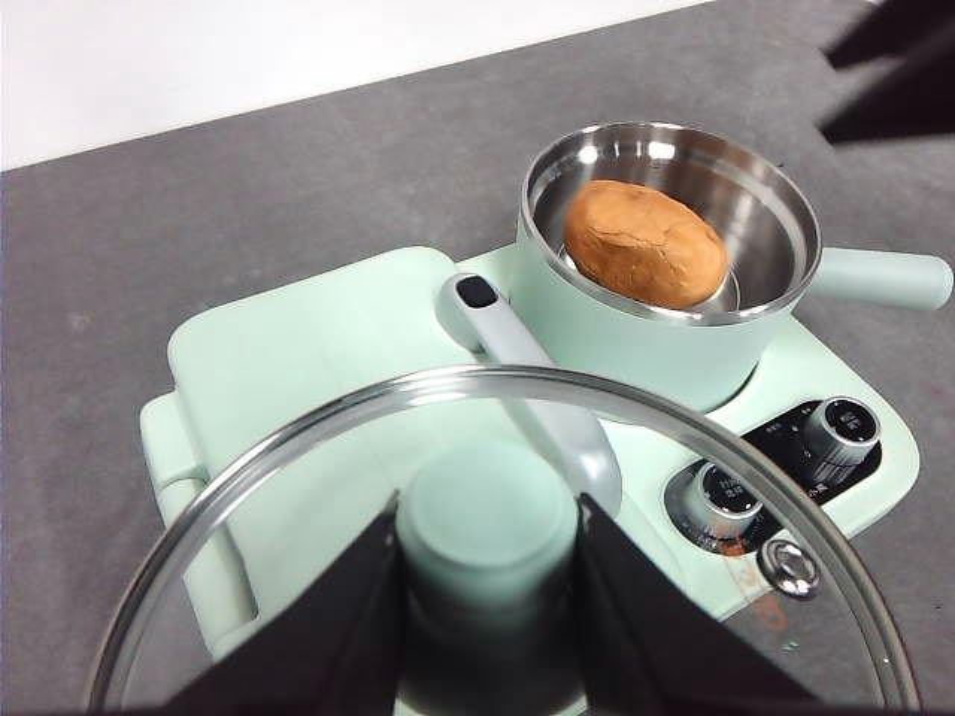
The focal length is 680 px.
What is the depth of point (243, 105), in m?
0.63
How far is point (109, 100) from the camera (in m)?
0.57
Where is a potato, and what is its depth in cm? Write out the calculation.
Position in the image: (645, 243)
Endpoints: (568, 210), (724, 281)
Size in pixels = sqrt((724 - 568)^2 + (281 - 210)^2) = 171 px
Real size ≈ 9.3 cm
Distance from the camera = focal length * real size / size in pixels = 680 * 9.3 / 171 = 37.0 cm
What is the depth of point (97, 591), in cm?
35.4
